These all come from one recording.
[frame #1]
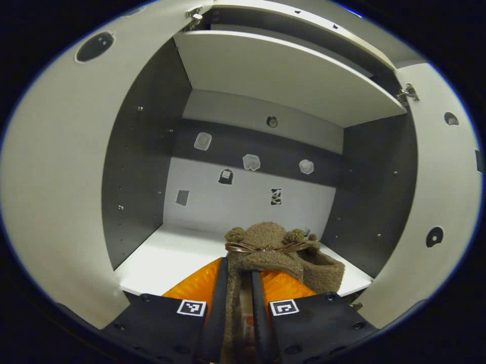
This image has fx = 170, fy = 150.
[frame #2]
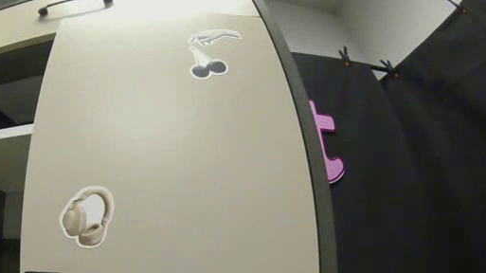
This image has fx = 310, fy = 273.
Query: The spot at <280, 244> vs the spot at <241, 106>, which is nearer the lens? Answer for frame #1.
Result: The spot at <280, 244>.
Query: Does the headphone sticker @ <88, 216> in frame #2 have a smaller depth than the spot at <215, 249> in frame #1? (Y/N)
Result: Y.
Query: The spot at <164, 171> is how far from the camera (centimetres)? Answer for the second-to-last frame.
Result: 34.6 cm.
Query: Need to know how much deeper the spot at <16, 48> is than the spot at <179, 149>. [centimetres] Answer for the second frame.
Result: 9.0 cm.
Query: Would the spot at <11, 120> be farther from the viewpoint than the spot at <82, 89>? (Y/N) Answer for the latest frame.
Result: Y.
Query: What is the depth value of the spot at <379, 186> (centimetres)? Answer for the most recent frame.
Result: 80.3 cm.
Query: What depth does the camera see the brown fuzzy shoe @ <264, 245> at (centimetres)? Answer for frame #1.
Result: 14.4 cm.
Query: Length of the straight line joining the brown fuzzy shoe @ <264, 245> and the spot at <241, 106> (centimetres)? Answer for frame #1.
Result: 37.6 cm.
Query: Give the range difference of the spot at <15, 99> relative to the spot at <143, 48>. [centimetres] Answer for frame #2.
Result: 14.9 cm.
